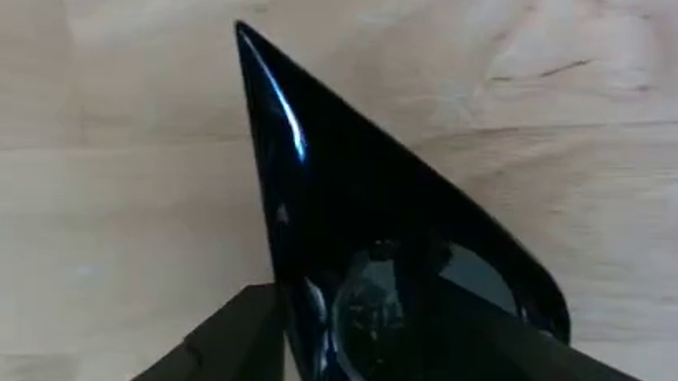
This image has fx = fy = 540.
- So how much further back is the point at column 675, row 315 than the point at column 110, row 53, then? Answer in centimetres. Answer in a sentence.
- The depth of the point at column 675, row 315 minus the depth of the point at column 110, row 53 comes out to 2.7cm.
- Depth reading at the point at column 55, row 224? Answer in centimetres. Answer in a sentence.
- The camera is separated from the point at column 55, row 224 by 9.7cm.
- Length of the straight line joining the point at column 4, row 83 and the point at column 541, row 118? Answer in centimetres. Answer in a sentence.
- The 3D distance between the point at column 4, row 83 and the point at column 541, row 118 comes to 9.2cm.
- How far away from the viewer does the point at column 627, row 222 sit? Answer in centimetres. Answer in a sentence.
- From the lens, the point at column 627, row 222 is about 10.4cm away.
